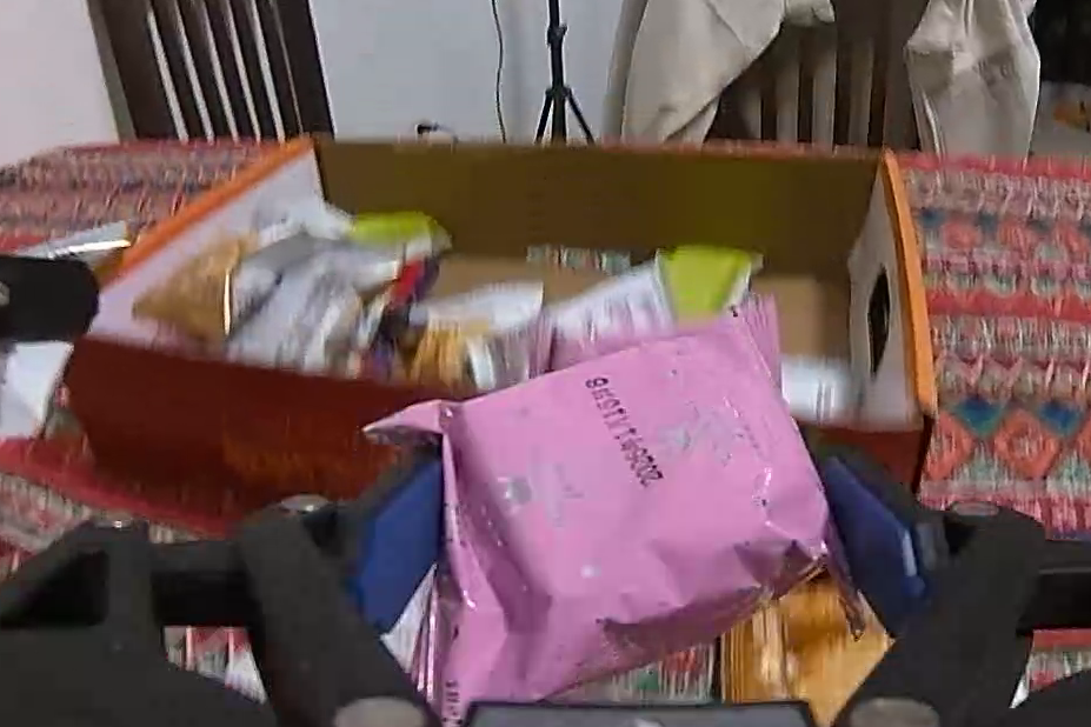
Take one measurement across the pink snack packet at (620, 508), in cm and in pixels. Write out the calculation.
Physical size: about 5.7 cm
Endpoints: (438, 566), (809, 450)
Size in the image = sqrt((809 - 438)^2 + (566 - 450)^2) = 389 px
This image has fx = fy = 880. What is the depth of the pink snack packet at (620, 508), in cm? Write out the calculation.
Distance from the camera = focal length * physical size / size in the image = 880 * 5.7 / 389 = 12.9 cm
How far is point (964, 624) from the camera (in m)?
0.068
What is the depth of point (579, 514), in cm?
12.1
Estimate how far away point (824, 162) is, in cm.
42.8
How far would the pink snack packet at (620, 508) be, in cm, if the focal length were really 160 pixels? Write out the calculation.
Distance from the camera = focal length * physical size / size in the image = 160 * 5.7 / 389 = 2.3 cm
